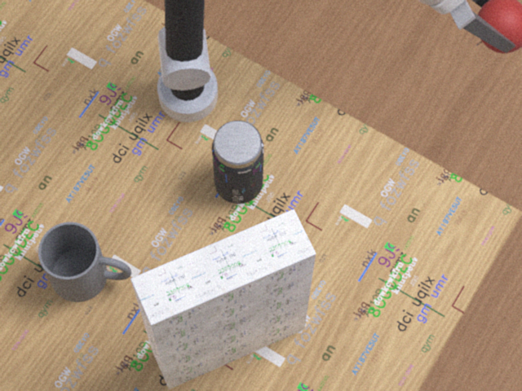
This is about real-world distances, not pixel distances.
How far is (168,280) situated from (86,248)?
1.131ft

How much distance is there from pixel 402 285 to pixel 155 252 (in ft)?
1.04

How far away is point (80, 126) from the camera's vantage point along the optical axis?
1.70 m

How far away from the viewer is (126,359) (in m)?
1.59

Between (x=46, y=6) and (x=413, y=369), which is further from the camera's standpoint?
(x=46, y=6)

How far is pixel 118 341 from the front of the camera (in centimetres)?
159.4

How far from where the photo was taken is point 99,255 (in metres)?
1.54

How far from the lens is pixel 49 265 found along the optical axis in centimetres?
159.7

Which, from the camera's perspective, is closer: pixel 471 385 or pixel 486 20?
pixel 486 20

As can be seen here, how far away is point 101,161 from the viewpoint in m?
1.68

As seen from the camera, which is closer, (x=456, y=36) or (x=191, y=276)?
(x=191, y=276)

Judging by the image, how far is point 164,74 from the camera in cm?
158.1

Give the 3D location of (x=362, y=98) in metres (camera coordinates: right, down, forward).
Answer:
(0.196, -0.186, 2.461)

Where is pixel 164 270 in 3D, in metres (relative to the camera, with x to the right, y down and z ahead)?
(-0.099, 0.077, 1.309)

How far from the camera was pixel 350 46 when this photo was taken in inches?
98.47

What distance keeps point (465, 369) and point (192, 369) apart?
2.857 ft

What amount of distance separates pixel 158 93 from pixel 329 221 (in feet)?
0.92
